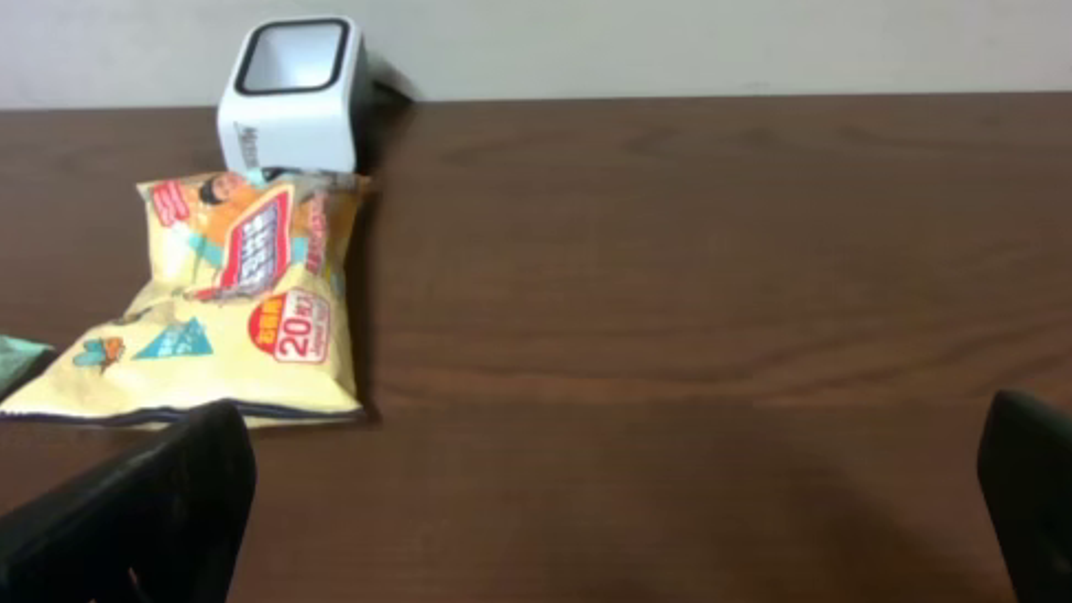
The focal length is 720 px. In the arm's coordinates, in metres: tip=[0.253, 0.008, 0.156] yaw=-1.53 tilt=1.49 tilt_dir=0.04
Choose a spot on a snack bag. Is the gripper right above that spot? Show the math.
Snack bag: pixel (227, 331)
Where the gripper would land: below the picture
Error right in the picture: about -0.165 m
Error up in the picture: about 0.169 m
Picture right, in the arm's axes = (cos(yaw), sin(yaw)) = (cos(-1.53), sin(-1.53)) = (0.041, -0.999)
Picture up, in the arm's axes = (-sin(yaw), cos(yaw)) = (0.999, 0.041)
Move = error right * picture right + error up * picture up = -0.165 * (0.041, -0.999) + 0.169 * (0.999, 0.041) = (0.162, 0.172) m
Target = tip + move = (0.253, 0.008) + (0.162, 0.172) = (0.415, 0.180) m
Distance to move = sqrt(0.162^2 + 0.172^2) = 0.236 m
Lined up (within 0.02 m)? 0.236 >= 0.02, so no
